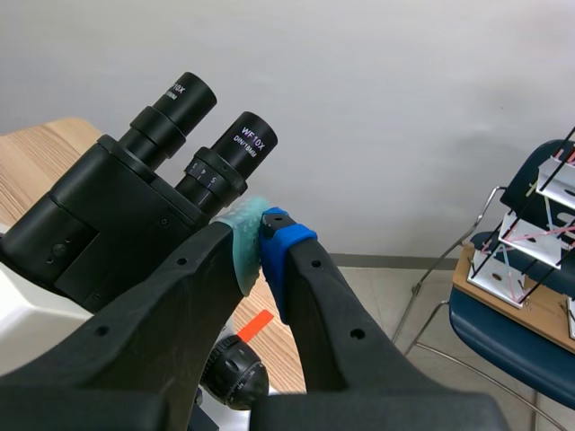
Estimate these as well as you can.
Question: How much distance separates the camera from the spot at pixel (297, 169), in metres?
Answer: The camera is 1.208m from the spot at pixel (297, 169).

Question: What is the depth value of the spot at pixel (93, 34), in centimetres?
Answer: Roughly 87.8cm.

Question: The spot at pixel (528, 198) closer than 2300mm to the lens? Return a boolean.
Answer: true

